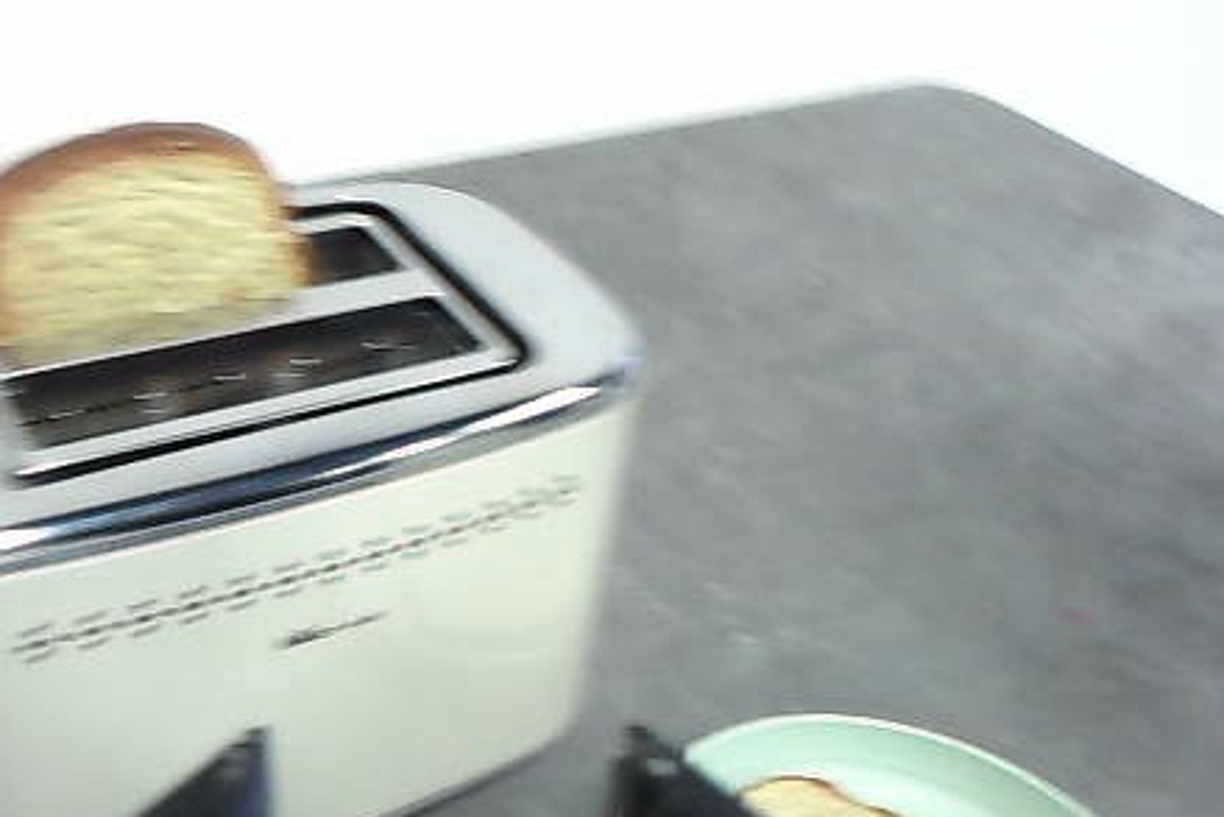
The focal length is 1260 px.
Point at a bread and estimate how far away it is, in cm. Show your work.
Location: (129, 232)
Edges: (105, 131), (146, 336)
Apparent size = √((146 - 105)² + (336 - 131)²) = 209 px
True size ≈ 6.0 cm
Depth = focal length × true size / apparent size = 1260 × 6.0 / 209 = 36.2 cm
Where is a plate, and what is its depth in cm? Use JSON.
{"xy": [996, 812], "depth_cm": 48.1}
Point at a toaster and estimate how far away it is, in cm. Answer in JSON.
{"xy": [316, 525], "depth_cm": 34.2}
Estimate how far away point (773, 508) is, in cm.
63.2
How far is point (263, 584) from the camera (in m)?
0.35
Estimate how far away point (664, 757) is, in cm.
12.4
